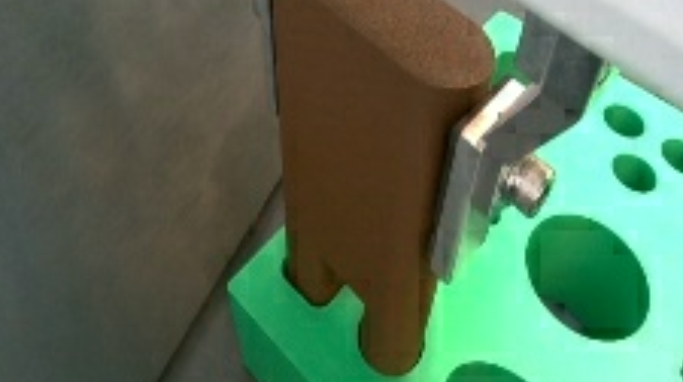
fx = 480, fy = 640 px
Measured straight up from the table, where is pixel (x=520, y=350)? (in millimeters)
50 millimetres
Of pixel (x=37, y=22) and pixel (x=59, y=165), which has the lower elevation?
pixel (x=59, y=165)
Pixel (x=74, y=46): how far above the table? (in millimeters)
88 millimetres
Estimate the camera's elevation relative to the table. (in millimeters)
213 millimetres
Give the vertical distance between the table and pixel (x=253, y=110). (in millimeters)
32 millimetres
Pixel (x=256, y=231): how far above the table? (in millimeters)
0 millimetres
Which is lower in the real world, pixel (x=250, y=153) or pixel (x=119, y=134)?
pixel (x=250, y=153)
